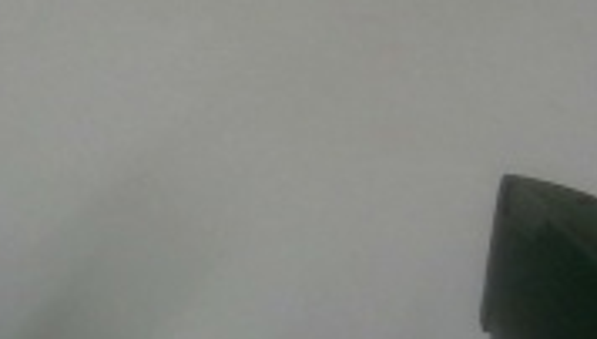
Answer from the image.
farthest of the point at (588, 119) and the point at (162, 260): the point at (588, 119)
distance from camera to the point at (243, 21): 20.4 cm
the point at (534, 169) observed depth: 22.2 cm
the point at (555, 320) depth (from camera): 8.9 cm
